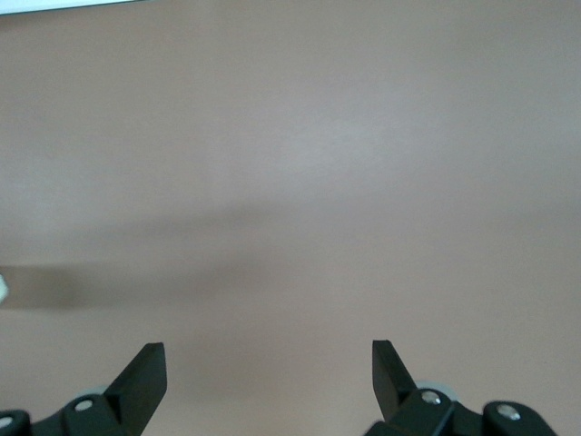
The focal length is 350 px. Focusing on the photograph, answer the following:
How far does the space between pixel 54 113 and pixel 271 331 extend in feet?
1.657

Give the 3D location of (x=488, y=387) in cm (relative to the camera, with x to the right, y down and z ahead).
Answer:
(36.3, 31.1, 64.3)

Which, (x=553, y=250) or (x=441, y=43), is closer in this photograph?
(x=441, y=43)

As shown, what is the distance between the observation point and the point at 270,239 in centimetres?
59.4

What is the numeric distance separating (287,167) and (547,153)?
444 mm

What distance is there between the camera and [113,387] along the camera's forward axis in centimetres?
11.6

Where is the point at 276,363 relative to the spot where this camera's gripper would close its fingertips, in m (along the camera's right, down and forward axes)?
(-0.018, 0.197, 0.459)

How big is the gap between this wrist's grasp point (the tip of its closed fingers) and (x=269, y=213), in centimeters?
43.1

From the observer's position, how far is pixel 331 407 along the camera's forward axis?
0.638m

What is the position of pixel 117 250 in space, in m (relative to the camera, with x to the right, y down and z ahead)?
(-0.294, 0.052, 0.588)

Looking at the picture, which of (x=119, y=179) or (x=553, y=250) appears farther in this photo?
(x=553, y=250)

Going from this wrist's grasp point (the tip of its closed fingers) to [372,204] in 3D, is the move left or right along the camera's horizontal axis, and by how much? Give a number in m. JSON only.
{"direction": "right", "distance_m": 0.146}

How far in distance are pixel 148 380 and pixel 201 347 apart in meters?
0.520

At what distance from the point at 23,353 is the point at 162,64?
546 mm

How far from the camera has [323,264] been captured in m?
0.603

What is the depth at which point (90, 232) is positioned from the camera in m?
0.582

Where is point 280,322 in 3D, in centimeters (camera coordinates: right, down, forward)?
(-2.2, 18.1, 61.3)

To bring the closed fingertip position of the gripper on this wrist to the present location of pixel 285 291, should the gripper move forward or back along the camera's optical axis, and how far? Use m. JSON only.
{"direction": "forward", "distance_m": 0.443}

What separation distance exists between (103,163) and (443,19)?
1.958 ft

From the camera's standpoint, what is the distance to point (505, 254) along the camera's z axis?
61.2cm

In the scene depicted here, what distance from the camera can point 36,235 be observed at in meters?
0.579

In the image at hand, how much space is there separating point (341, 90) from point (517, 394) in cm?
63.9

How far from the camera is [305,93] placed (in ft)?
1.858

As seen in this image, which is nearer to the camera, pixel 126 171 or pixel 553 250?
pixel 126 171

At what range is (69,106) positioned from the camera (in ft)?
1.823
